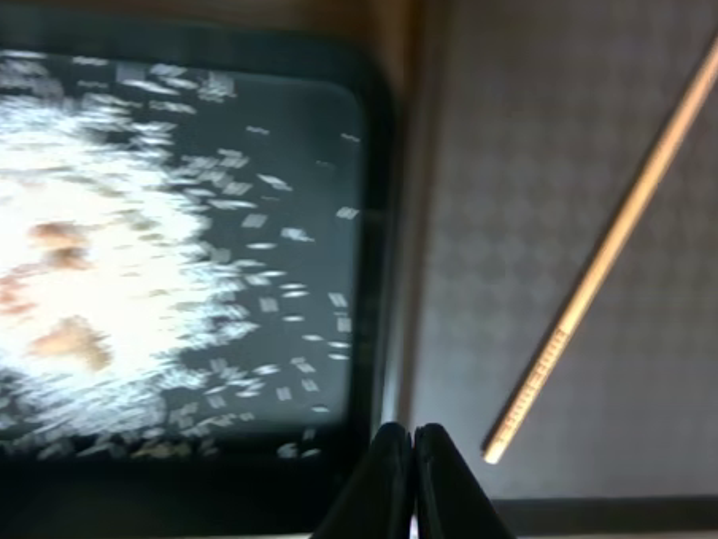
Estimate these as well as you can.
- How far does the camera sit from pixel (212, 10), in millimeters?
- roughly 198 mm
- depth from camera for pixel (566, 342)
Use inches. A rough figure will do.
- roughly 9 in
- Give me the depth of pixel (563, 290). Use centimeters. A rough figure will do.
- roughly 23 cm
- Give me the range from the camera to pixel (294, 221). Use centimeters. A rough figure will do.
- roughly 22 cm
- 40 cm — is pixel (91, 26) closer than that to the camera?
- yes
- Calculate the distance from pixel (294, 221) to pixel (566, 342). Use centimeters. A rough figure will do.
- roughly 14 cm
